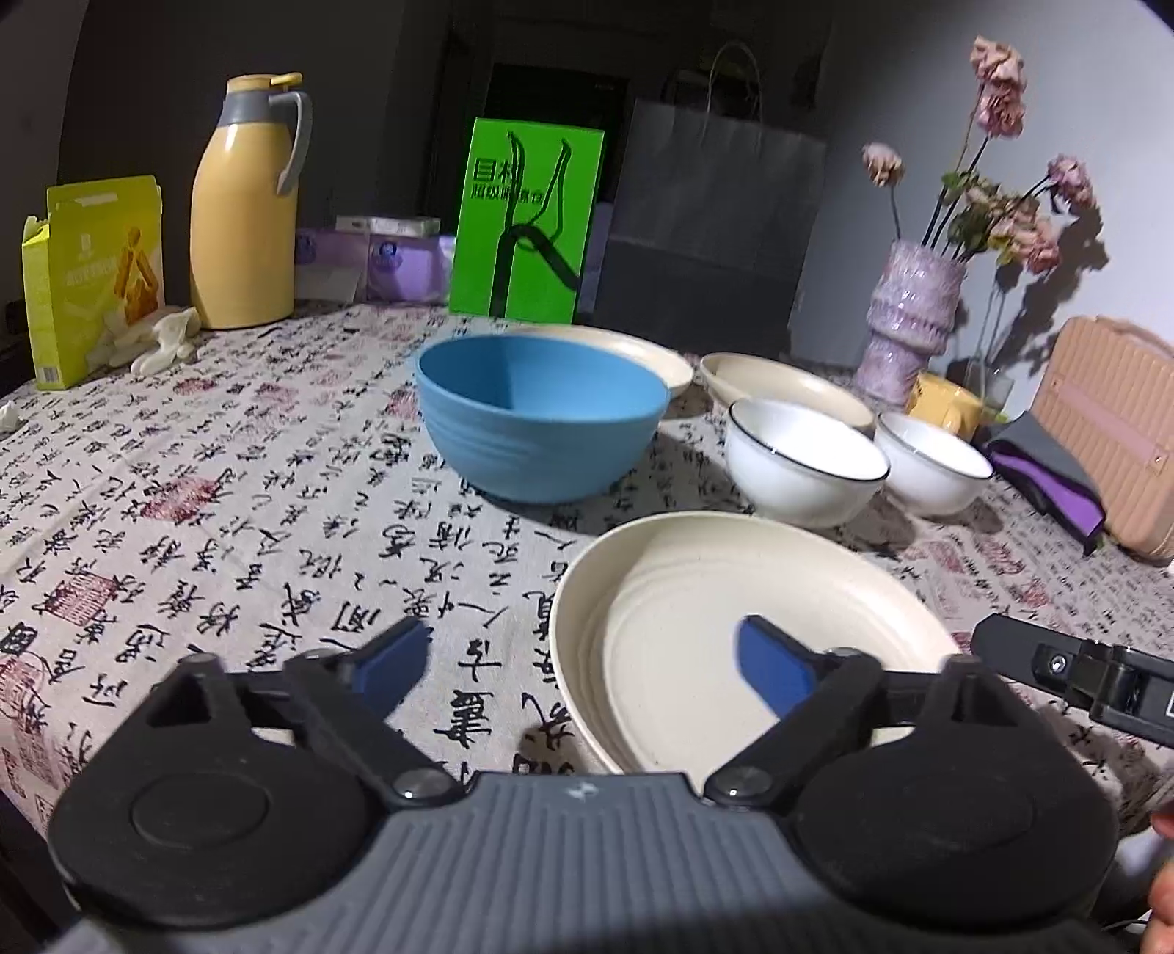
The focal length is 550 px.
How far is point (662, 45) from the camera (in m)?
3.56
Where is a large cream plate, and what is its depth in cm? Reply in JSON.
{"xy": [650, 604], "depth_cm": 26.1}
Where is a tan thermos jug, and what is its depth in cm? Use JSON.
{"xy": [250, 166], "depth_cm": 45.7}
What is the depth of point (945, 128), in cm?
99.0
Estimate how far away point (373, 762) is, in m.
0.06
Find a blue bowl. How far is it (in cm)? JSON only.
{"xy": [536, 419], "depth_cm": 25.4}
